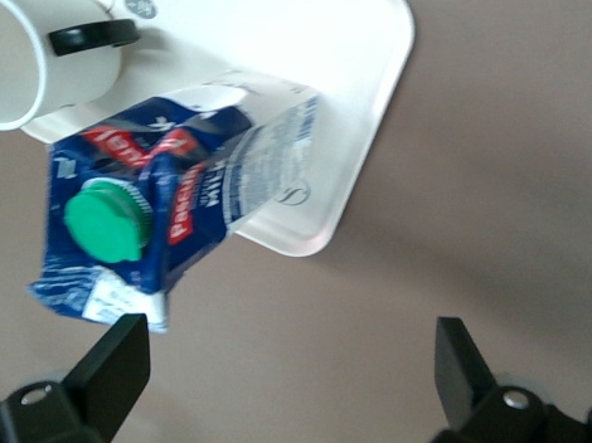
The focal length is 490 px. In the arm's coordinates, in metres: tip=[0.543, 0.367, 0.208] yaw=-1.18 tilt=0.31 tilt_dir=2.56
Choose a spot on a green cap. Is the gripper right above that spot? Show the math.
Green cap: pixel (106, 219)
Where the gripper would land: (383, 154)
Offset right in the image ≈ -0.079 m
Offset up in the image ≈ 0.027 m (as if seen from straight overhead; perspective puts the point's pixel below the landing spot)
Image right, in the arm's axes = (cos(yaw), sin(yaw)) = (cos(-1.18), sin(-1.18)) = (0.381, -0.925)
Image up, in the arm's axes = (-sin(yaw), cos(yaw)) = (0.925, 0.381)
Move = offset right × image right + offset up × image up = -0.079 × (0.381, -0.925) + 0.027 × (0.925, 0.381) = (-0.005, 0.083) m
Goal = tip + move = (0.543, 0.367) + (-0.005, 0.083) = (0.538, 0.450) m
Length of the move = √((-0.005)² + 0.083²) = 0.083 m
Lined up (within 0.02 m)? 0.083 ≥ 0.02, so no
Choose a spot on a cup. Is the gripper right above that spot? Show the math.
Cup: pixel (14, 54)
Where the gripper would land: (383, 154)
Offset right in the image ≈ -0.285 m
Offset up in the image ≈ 0.072 m
Image right, in the arm's axes = (cos(yaw), sin(yaw)) = (cos(-1.18), sin(-1.18)) = (0.381, -0.925)
Image up, in the arm's axes = (-sin(yaw), cos(yaw)) = (0.925, 0.381)
Move = offset right × image right + offset up × image up = -0.285 × (0.381, -0.925) + 0.072 × (0.925, 0.381) = (-0.042, 0.291) m
Goal = tip + move = (0.543, 0.367) + (-0.042, 0.291) = (0.501, 0.658) m
Length of the move = √((-0.042)² + 0.291²) = 0.294 m
Lined up (within 0.02 m)? 0.294 ≥ 0.02, so no
